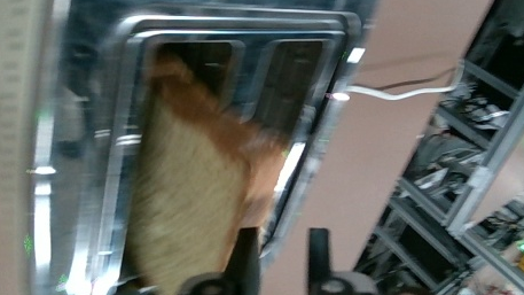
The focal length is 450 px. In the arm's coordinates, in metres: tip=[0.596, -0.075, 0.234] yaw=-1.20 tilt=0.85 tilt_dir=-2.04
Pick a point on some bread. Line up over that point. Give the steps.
Bread: at (190, 199)
Where the gripper would land: (259, 220)
Error right in the image ≈ -0.018 m
Error up in the image ≈ 0.005 m
Image right, in the arm's axes = (cos(yaw), sin(yaw)) = (cos(-1.20), sin(-1.20)) = (0.362, -0.932)
Image up, in the arm's axes = (-sin(yaw), cos(yaw)) = (0.932, 0.362)
Move = error right × image right + error up × image up = -0.018 × (0.362, -0.932) + 0.005 × (0.932, 0.362) = (-0.002, 0.019) m
New position = tip + move = (0.596, -0.075) + (-0.002, 0.019) = (0.594, -0.056) m
Distance to move = √((-0.002)² + 0.019²) = 0.019 m
Lined up before the move (within 0.02 m)? 0.019 < 0.02, so yes
